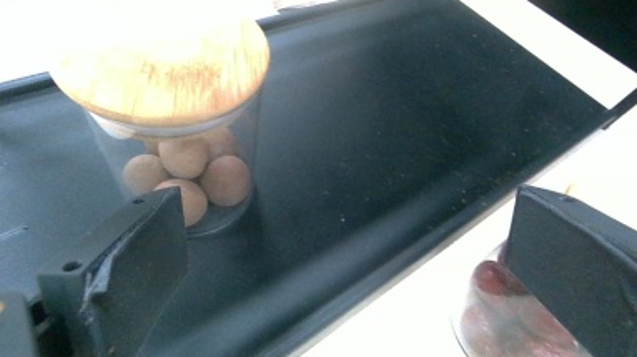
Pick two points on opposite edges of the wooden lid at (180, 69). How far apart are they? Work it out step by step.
Physical size ~ 6.0 cm
Endpoints: (59, 62), (263, 74)
Size in the image = sqrt((263 - 59)**2 + (74 - 62)**2) = 204 px
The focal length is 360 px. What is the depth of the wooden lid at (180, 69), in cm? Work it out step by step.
Distance = focal length * physical size / size in the image = 360 * 6.0 / 204 = 10.6 cm
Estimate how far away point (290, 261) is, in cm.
17.4
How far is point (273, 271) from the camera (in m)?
0.171
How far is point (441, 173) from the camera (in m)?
0.222
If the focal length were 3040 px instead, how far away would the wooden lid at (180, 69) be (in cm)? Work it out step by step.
Distance = focal length * physical size / size in the image = 3040 * 6.0 / 204 = 89.4 cm
